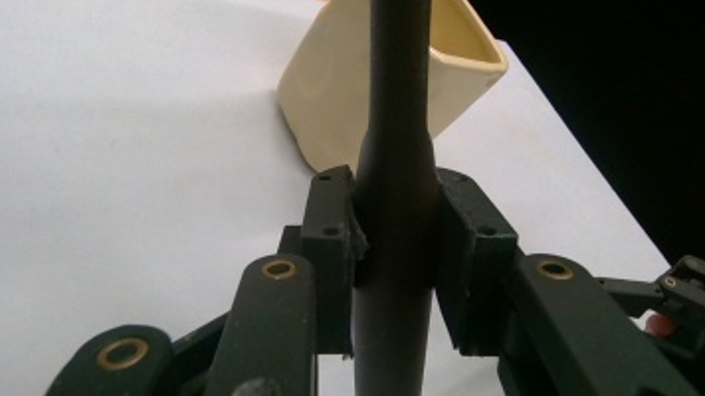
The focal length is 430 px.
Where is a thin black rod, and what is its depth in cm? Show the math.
Position in the image: (395, 197)
Edges: (355, 197), (436, 198)
Span in the image = sqrt((436 - 355)^2 + (198 - 197)^2) = 81 px
Actual span ≈ 1.7 cm
Depth = focal length * actual span / span in the image = 430 * 1.7 / 81 = 9.0 cm
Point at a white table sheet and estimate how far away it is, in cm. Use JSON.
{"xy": [117, 173], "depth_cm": 20.6}
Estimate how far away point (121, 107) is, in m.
0.227
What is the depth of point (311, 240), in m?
0.079
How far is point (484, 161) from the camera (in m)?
0.402
